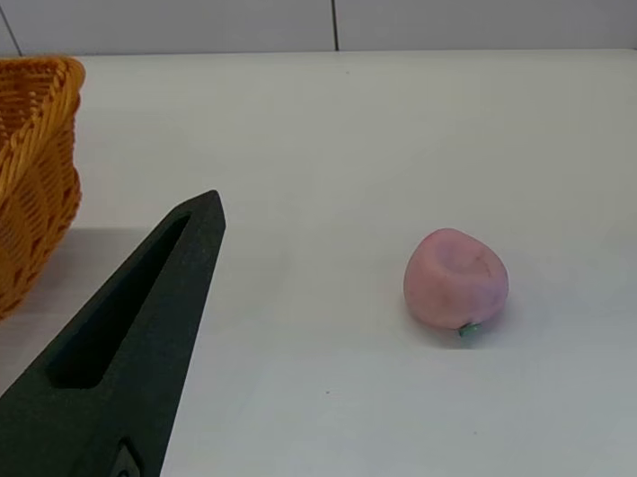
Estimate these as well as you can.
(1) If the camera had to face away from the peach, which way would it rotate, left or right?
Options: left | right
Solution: left
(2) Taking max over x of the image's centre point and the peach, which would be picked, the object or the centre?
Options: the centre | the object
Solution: the object
